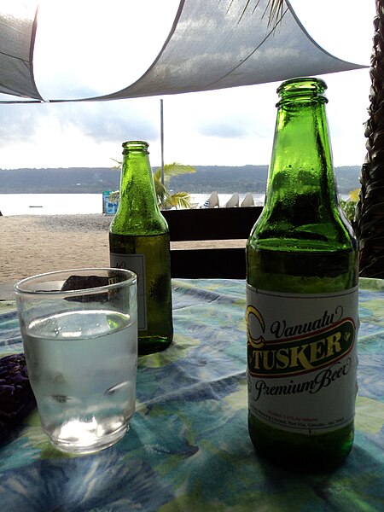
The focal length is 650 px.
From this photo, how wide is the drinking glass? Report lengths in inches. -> About 2.5in
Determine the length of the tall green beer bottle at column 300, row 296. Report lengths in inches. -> About 8.5in
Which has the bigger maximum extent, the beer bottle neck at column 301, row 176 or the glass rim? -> The beer bottle neck
